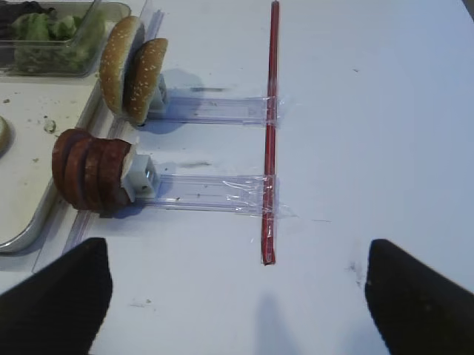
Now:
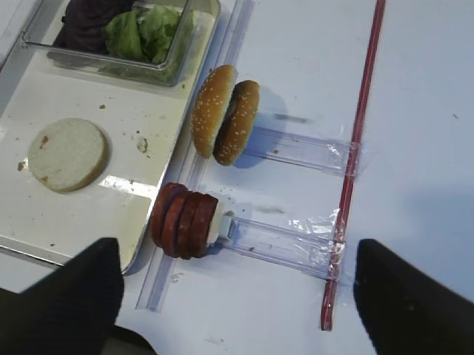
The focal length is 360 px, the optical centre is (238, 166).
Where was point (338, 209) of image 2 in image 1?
[264, 154]
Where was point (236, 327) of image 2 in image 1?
[166, 283]
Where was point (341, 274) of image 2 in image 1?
[277, 208]
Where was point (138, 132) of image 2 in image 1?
[45, 116]
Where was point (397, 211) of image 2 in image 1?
[321, 146]
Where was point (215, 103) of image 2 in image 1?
[119, 36]
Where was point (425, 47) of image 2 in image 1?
[317, 28]
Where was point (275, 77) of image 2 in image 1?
[189, 60]
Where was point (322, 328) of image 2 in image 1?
[265, 262]
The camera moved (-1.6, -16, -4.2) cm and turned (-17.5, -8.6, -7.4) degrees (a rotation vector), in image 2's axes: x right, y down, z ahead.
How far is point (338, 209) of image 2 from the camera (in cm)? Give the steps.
In image 1: (264, 154)
Lens distortion: small
Corrected for the turn = (264, 154) rotated by (17.5, 8.6, 7.4) degrees = (332, 45)
Parallax in y = 45 - 209 = -164 px
Pixels from centre = 45 - 166 = -121 px
Depth = (focal length × move down - pixels from centre × move ahead) / parallax = (360 × (-16) - (-121) × (-4.2)) / (-164) = (-5760 - 508.2) / (-164) = -6268.2 / (-164) = 38.2 cm
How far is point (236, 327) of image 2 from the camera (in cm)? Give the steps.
In image 1: (166, 283)
Lens distortion: small
Corrected for the turn = (166, 283) rotated by (17.5, 8.6, 7.4) degrees = (217, 162)
Parallax in y = 162 - 327 = -165 px
Pixels from centre = 162 - 166 = -4 px
Depth = (focal length × move down - pixels from centre × move ahead) / parallax = (360 × (-16) - (-4) × (-4.2)) / (-165) = (-5760 - 16.8) / (-165) = -5776.8 / (-165) = 35.0 cm
